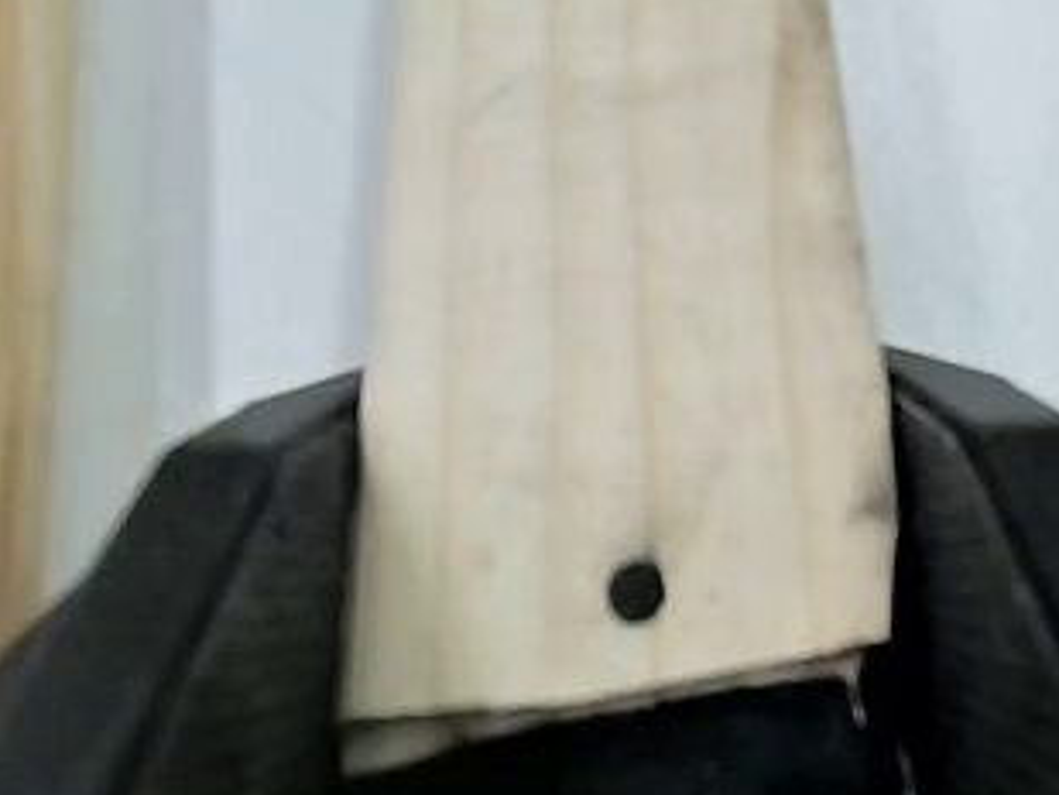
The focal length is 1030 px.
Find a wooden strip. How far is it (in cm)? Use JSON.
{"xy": [622, 375], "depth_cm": 8.3}
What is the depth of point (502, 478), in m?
0.08
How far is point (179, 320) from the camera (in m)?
0.11
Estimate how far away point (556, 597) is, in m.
0.08
